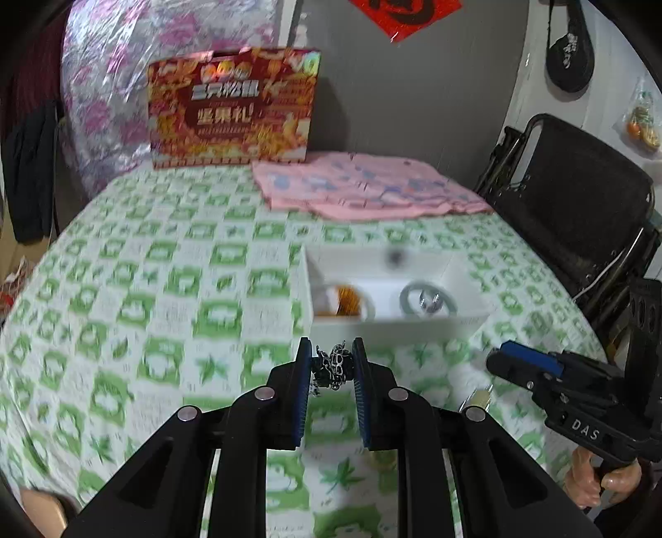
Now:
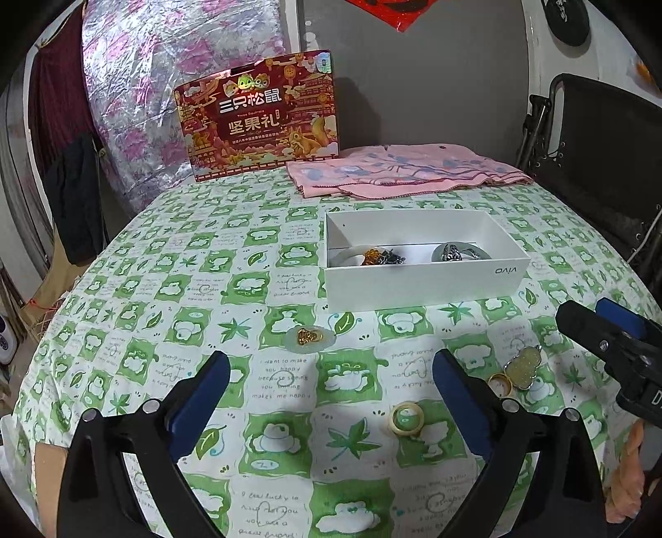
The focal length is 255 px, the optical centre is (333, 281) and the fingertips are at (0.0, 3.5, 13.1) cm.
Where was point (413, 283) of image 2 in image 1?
[385, 330]
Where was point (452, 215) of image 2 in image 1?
[420, 257]
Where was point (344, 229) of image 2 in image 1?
[320, 263]
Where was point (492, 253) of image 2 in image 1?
[453, 294]
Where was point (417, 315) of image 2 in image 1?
[387, 357]
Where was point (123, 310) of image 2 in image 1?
[82, 331]
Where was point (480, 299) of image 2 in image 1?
[441, 342]
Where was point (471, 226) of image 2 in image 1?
[436, 267]
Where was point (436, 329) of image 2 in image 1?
[404, 371]
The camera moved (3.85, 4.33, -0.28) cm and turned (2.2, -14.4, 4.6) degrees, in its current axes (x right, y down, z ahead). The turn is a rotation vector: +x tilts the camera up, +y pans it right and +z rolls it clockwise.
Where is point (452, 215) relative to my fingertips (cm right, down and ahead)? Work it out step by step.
Match in image 1: (420, 257)
Lens distortion: too large to triangulate
Depth by eye ≈ 24.9 cm
Right of the camera ≈ 13.0 cm
Down from the camera ≈ -7.2 cm
Offset = (right, down, depth) - fingertips = (13.0, -7.2, 24.9) - (0.0, 3.5, 13.1) = (13.0, -10.7, 11.8) cm
Is that point where the fingertips would close? no
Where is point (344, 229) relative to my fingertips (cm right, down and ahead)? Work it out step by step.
Match in image 1: (320, 263)
Lens distortion: small
With the camera's turn undone = (320, 263) rotated by (-2.2, 14.4, -4.6) degrees = (384, 271)
Parallax in y = 271 - 229 = 42 px
Pixels from centre = 271 - 281 = -10 px
Depth = (focal length · move down - pixels from centre · move ahead) / parallax = (255 · 4.33 - (-10) · (-0.28)) / 42 = (1104.15 - 2.8) / 42 = 1101.35 / 42 = 26.2 cm
Right of the camera ≈ 1.2 cm
Down from the camera ≈ -5.5 cm
Offset = (right, down, depth) - fingertips = (1.2, -5.5, 26.2) - (0.0, 3.5, 13.1) = (1.2, -9.0, 13.1) cm
Is that point where the fingertips would close? no
